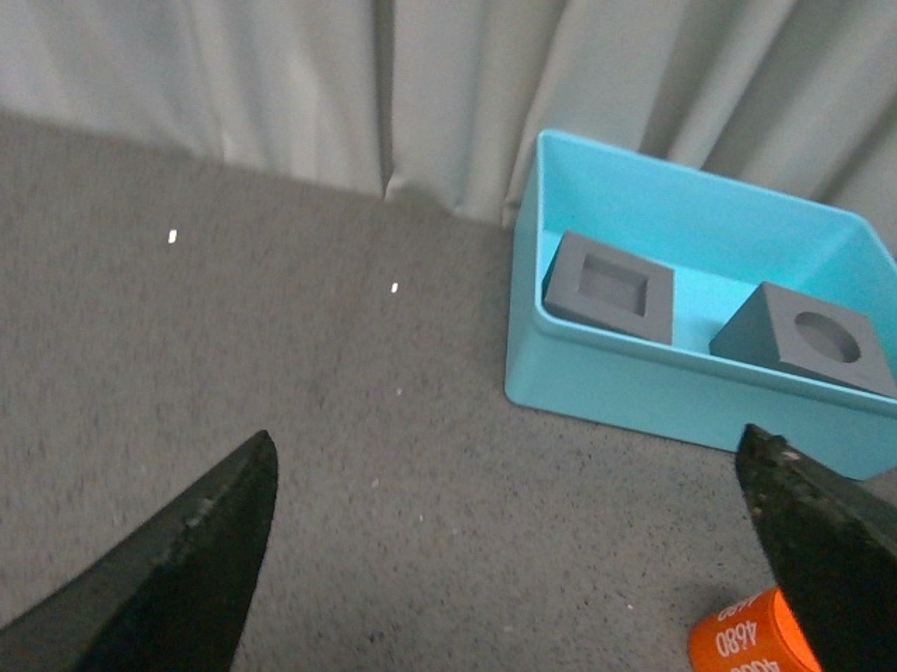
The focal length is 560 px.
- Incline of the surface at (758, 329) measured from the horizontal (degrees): 89°
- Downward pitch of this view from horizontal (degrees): 46°
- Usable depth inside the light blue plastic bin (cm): 10.1 cm
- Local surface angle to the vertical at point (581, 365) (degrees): 7°
